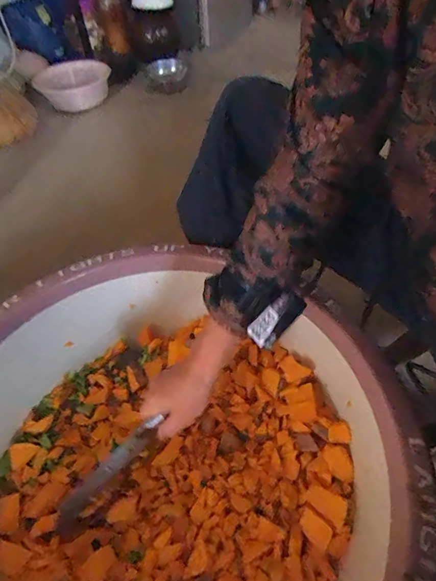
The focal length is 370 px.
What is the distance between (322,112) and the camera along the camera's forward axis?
28.8 centimetres

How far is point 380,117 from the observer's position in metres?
0.277

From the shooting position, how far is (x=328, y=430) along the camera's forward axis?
0.502 meters

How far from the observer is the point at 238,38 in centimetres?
191.8

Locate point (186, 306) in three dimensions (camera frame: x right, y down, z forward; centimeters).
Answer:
(-5.4, 2.8, 63.5)

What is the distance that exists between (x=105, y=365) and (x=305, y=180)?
1.551 feet

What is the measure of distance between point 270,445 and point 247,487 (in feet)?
0.202

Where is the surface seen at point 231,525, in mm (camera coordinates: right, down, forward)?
(17, 297, 465)

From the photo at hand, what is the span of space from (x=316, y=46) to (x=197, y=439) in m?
0.485

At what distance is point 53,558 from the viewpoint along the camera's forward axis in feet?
1.518

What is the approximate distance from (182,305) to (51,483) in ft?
1.059

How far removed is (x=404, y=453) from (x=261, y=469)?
0.626 feet

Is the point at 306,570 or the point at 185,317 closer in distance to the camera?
the point at 306,570

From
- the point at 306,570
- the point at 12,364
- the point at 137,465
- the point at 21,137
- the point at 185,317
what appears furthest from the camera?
the point at 21,137

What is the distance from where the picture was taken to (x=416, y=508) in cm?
35.4

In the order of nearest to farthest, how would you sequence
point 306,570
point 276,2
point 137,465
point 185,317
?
point 306,570, point 137,465, point 185,317, point 276,2

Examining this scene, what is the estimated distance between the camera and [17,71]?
1.321 metres

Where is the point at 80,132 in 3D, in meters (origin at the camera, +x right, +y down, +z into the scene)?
(-0.487, -0.562, 1.306)

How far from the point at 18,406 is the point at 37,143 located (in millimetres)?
958

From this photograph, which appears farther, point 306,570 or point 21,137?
point 21,137

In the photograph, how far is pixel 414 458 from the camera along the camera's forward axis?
378mm

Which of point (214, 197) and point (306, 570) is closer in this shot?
point (306, 570)

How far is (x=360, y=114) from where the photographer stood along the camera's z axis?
27.8 cm
